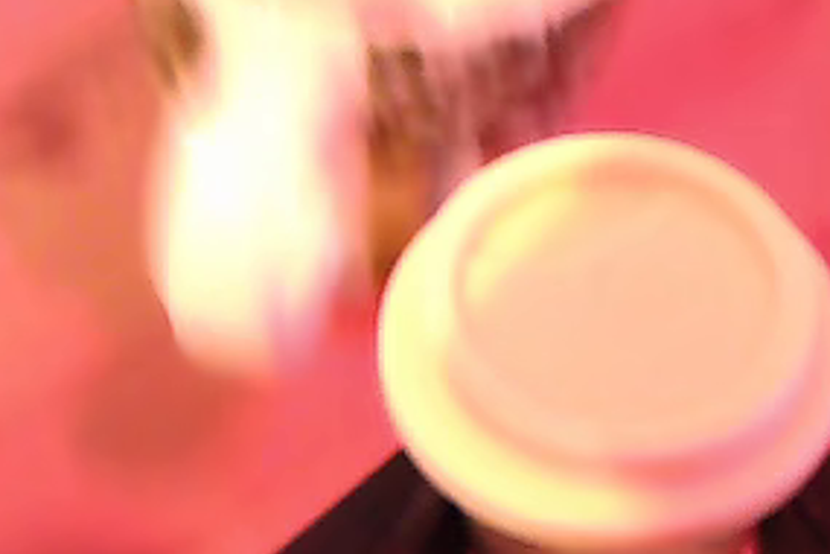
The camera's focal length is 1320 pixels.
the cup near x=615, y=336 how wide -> about 3.2 cm
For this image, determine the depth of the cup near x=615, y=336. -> about 9.6 cm
